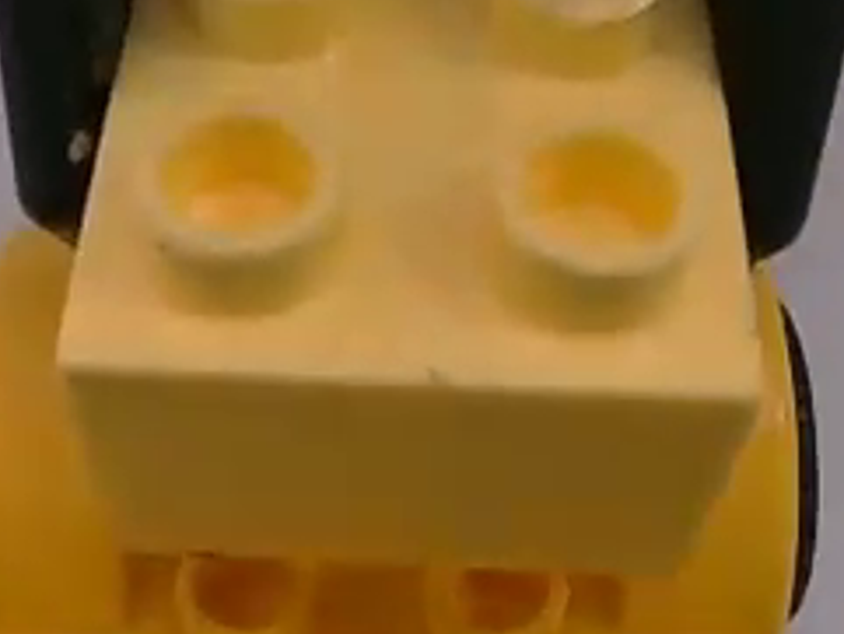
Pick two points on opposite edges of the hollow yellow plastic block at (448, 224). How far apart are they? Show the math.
Real size ~ 3.3 cm
Edges: (90, 211), (741, 236)
Apparent size = sqrt((741 - 90)**2 + (236 - 211)**2) = 651 px
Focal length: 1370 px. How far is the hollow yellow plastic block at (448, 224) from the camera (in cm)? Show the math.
Distance from the camera = focal length * real size / apparent size = 1370 * 3.3 / 651 = 6.9 cm
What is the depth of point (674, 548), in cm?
7.6
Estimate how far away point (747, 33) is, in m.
0.070
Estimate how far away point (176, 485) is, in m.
0.074
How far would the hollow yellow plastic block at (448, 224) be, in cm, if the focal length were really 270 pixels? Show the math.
Distance from the camera = focal length * real size / apparent size = 270 * 3.3 / 651 = 1.4 cm
